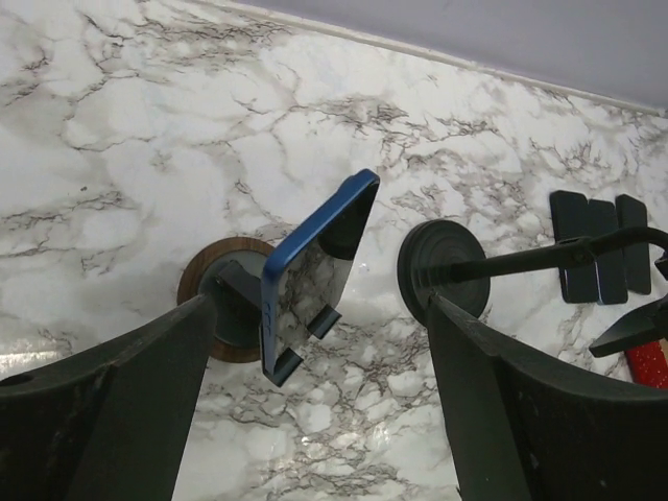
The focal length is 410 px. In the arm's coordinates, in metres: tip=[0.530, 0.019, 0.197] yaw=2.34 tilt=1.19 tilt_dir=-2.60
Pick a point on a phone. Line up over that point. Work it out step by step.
Phone: pixel (307, 270)
Going straight down, the gripper lands at: (279, 316)
Offset right in the picture: about 0.006 m
Offset up in the picture: about 0.018 m
Picture right, in the arm's axes = (cos(yaw), sin(yaw)) = (cos(2.34), sin(2.34)) = (-0.696, 0.718)
Picture up, in the arm's axes = (-sin(yaw), cos(yaw)) = (-0.718, -0.696)
Move = offset right * picture right + offset up * picture up = 0.006 * (-0.696, 0.718) + 0.018 * (-0.718, -0.696) = (-0.017, -0.008) m
Target = tip + move = (0.530, 0.019) + (-0.017, -0.008) = (0.513, 0.011) m
Distance to move = sqrt((-0.017)^2 + (-0.008)^2) = 0.019 m
Lined up before the move (within 0.02 m)? 0.019 < 0.02, so yes
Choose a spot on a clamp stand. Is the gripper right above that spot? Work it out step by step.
Clamp stand: pixel (225, 270)
Going straight down, the gripper lands at: (279, 316)
Offset right in the picture: about 0.001 m
Offset up in the picture: about 0.042 m
Picture right, in the arm's axes = (cos(yaw), sin(yaw)) = (cos(2.34), sin(2.34)) = (-0.696, 0.718)
Picture up, in the arm's axes = (-sin(yaw), cos(yaw)) = (-0.718, -0.696)
Move = offset right * picture right + offset up * picture up = 0.001 * (-0.696, 0.718) + 0.042 * (-0.718, -0.696) = (-0.031, -0.029) m
Target = tip + move = (0.530, 0.019) + (-0.031, -0.029) = (0.499, -0.010) m
Distance to move = sqrt((-0.031)^2 + (-0.029)^2) = 0.042 m
Lined up (within 0.02 m)? 0.042 >= 0.02, so no
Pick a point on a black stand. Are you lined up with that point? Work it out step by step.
Black stand: pixel (444, 263)
Going straight down, the gripper lands at: (279, 316)
Offset right in the picture: about 0.210 m
Offset up in the picture: about 0.071 m
Picture right, in the arm's axes = (cos(yaw), sin(yaw)) = (cos(2.34), sin(2.34)) = (-0.696, 0.718)
Picture up, in the arm's axes = (-sin(yaw), cos(yaw)) = (-0.718, -0.696)
Move = offset right * picture right + offset up * picture up = 0.210 * (-0.696, 0.718) + 0.071 * (-0.718, -0.696) = (-0.197, 0.101) m
Target = tip + move = (0.530, 0.019) + (-0.197, 0.101) = (0.333, 0.120) m
Distance to move = sqrt((-0.197)^2 + 0.101^2) = 0.221 m
Lined up (within 0.02 m)? 0.221 >= 0.02, so no
